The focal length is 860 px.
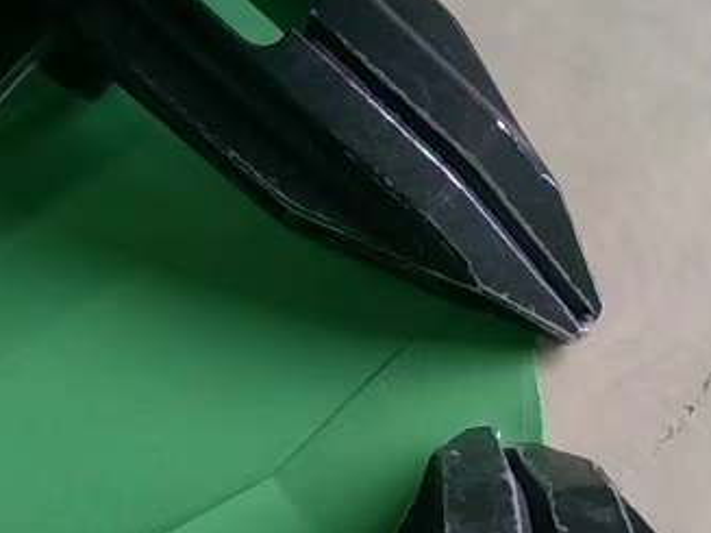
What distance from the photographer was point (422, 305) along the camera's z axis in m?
0.117

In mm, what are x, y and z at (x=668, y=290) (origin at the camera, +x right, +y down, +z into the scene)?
(44, 3, 116)

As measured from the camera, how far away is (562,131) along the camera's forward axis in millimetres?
132

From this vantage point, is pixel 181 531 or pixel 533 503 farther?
pixel 181 531

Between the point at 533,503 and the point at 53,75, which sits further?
the point at 53,75

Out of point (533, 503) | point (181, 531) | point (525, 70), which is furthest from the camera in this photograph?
point (525, 70)

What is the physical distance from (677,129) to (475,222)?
0.158 feet

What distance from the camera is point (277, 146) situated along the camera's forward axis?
0.104m

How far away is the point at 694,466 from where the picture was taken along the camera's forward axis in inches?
4.01

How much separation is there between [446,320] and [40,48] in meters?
0.063

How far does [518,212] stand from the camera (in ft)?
0.345

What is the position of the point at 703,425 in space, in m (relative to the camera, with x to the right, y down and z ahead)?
(0.045, 0.020, 0.105)

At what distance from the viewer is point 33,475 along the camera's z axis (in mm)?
107

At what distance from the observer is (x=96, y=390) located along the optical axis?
0.373 ft

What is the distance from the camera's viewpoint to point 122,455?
0.353 feet

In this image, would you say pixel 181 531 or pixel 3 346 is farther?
pixel 3 346

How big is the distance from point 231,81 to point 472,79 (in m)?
0.029

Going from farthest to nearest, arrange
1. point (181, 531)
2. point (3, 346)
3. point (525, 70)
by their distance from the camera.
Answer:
point (525, 70) > point (3, 346) > point (181, 531)

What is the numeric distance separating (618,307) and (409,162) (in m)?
0.037

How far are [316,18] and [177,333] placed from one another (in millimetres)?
45

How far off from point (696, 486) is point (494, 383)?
2.9 cm

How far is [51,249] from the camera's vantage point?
0.415 feet

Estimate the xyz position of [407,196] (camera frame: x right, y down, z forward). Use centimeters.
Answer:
(0.6, -0.8, 10.2)
